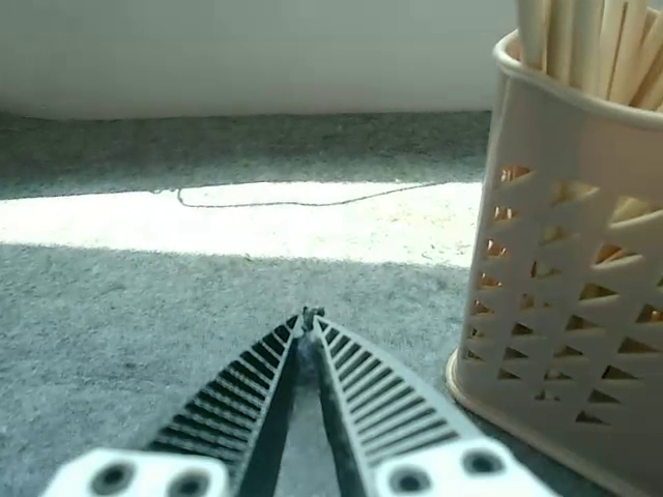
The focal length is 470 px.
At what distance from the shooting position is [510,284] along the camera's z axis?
162mm

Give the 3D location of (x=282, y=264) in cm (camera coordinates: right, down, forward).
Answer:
(-3.2, 1.0, 29.6)

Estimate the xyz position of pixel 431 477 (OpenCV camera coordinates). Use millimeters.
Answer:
(15, 35, 73)

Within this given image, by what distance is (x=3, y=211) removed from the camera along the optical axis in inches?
14.17

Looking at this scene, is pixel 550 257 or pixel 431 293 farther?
pixel 431 293

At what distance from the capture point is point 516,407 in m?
0.198

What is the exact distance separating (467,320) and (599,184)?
0.261 ft

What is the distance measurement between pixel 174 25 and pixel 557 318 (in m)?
0.396

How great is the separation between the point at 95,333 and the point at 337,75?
0.299m

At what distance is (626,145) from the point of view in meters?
0.114

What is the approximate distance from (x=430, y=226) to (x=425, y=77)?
0.589 feet

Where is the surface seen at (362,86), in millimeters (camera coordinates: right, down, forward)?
(28, -151, 437)

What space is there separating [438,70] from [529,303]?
312 mm

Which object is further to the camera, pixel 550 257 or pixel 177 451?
pixel 550 257

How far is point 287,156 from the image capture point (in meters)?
0.394

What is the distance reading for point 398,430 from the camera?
87 millimetres

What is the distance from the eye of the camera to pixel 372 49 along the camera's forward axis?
0.411 metres

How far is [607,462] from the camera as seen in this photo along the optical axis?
184mm

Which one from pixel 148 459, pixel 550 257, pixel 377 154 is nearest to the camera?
pixel 148 459

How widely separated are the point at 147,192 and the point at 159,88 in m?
0.141

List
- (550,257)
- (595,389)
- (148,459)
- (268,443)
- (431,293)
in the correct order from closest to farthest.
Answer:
(148,459), (268,443), (550,257), (595,389), (431,293)

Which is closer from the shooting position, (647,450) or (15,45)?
(647,450)

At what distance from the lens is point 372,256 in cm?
29.7
